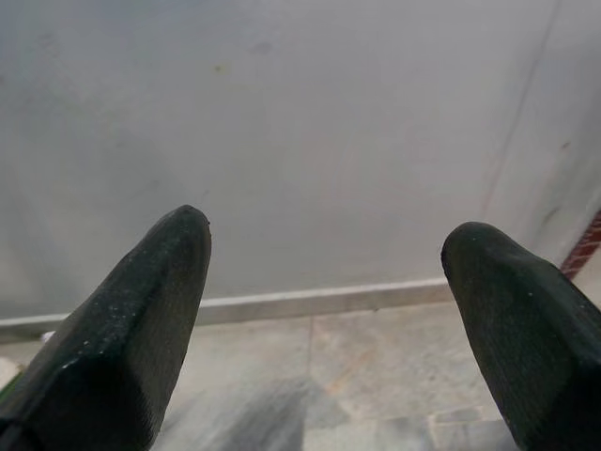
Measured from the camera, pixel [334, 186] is 77.1 cm away.
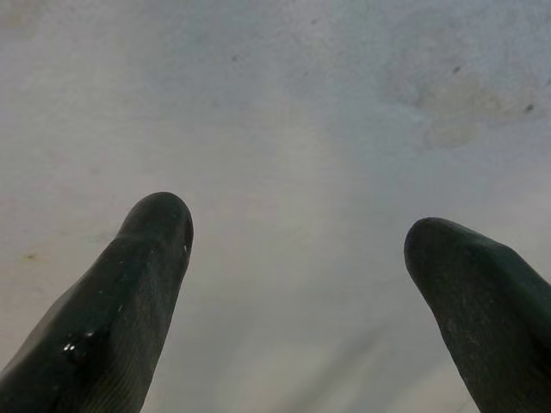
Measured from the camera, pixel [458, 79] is 22.3 cm away.
